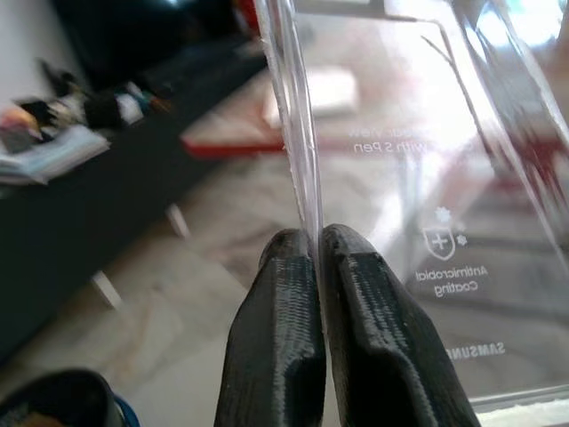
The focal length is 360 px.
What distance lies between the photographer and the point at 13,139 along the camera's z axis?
2.961 feet

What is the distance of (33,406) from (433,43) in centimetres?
105.6

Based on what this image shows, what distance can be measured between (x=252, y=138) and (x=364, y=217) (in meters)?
0.314

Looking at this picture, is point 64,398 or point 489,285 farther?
point 64,398

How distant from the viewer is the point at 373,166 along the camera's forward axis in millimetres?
129

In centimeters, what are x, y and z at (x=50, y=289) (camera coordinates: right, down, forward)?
(-64.0, 21.1, 95.8)

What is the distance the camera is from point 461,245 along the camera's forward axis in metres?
0.118

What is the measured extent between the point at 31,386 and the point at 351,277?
102.9cm

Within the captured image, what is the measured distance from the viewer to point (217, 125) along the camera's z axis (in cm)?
47.6

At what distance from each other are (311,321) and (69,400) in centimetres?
103.4

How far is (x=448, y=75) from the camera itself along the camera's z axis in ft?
0.484

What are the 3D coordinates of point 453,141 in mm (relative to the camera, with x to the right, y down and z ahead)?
(62, -26, 136)

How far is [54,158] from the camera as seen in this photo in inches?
35.56

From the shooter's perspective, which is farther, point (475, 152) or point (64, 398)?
point (64, 398)

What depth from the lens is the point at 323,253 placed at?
0.086 meters

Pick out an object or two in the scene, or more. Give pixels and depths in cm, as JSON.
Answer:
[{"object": "package", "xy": [444, 259], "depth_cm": 11.5}]

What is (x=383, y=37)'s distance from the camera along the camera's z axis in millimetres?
150

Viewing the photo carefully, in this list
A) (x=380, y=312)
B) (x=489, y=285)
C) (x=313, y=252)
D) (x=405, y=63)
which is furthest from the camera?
(x=405, y=63)
